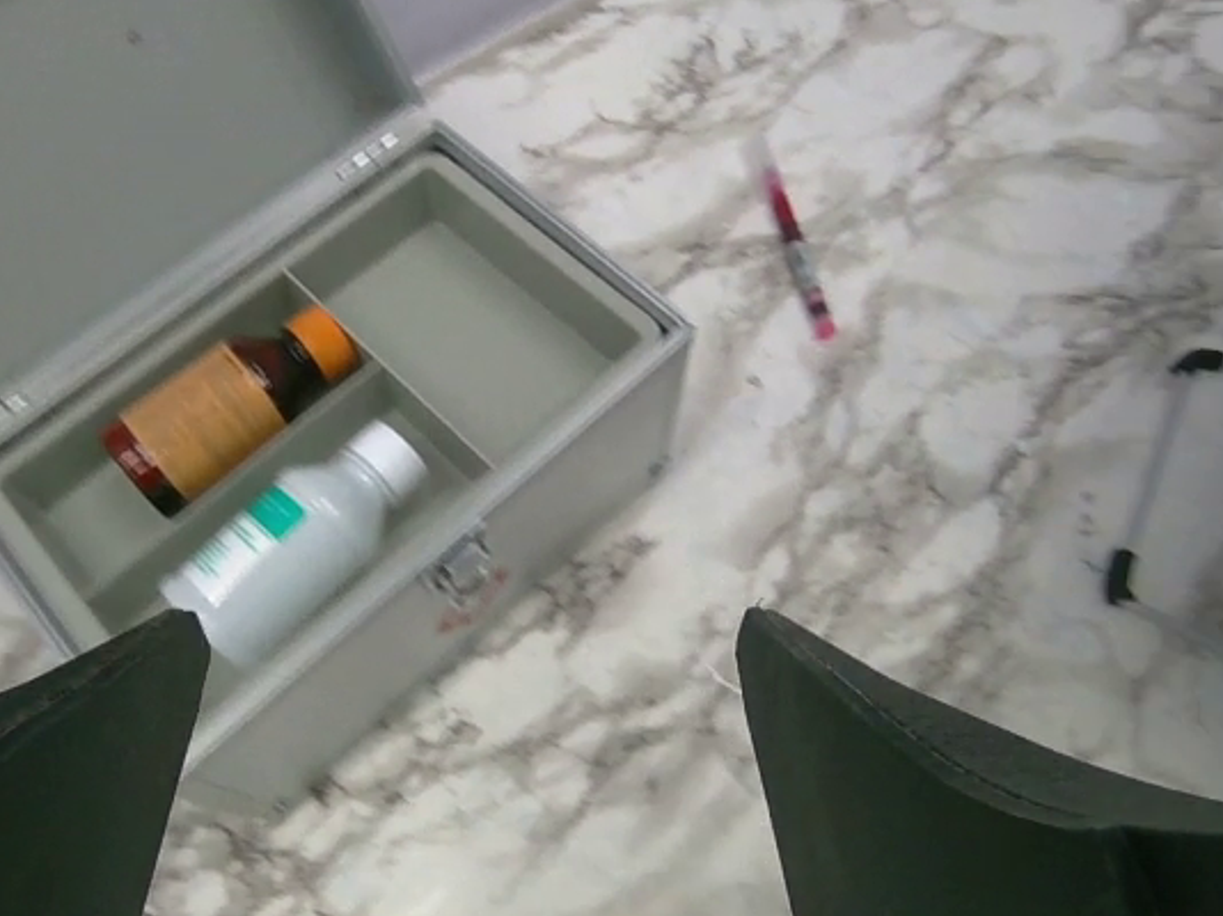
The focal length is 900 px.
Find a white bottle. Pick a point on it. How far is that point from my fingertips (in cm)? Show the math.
Where the fingertips would meet: pixel (470, 631), depth ≈ 14.9 cm
White bottle: pixel (312, 530), depth ≈ 31.2 cm
Forward = object depth - fingertip depth = 31.2 - 14.9 = 16.3 cm
Right of the fingertips ≈ -6.2 cm
Down from the fingertips ≈ -1.4 cm
Total distance = √(forward² + right² + down²) = √(16.3² + (-6.2)² + (-1.4)²) = 17.5 cm
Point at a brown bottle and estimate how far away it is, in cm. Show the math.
Position in the image: (191, 431)
Edge pixels: (130, 477), (334, 321)
Size in the image = √((334 - 130)² + (477 - 321)²) = 257 px
Real size ≈ 9.8 cm
Depth = focal length × real size / size in the image = 900 × 9.8 / 257 = 34.3 cm
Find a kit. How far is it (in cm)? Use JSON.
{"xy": [62, 175], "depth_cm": 35.9}
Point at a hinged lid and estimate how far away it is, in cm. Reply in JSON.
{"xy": [12, 138], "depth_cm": 34.8}
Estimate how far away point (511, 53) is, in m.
0.577
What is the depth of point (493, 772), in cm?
39.5
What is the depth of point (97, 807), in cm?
11.0
